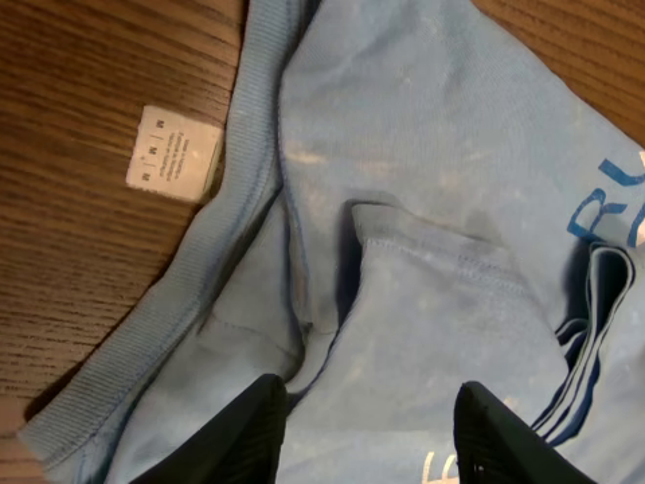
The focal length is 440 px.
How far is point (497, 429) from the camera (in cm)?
6.9
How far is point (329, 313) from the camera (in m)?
0.155
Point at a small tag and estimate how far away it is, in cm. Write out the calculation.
Location: (176, 149)
Edges: (166, 195), (185, 117)
Span in the image = √((185 − 166)² + (195 − 117)²) = 80 px
Real span ≈ 2.6 cm
Depth = focal length × real span ÷ span in the image = 440 × 2.6 ÷ 80 = 14.3 cm
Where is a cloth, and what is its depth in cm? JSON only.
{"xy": [423, 281], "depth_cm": 16.2}
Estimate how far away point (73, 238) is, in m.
0.138
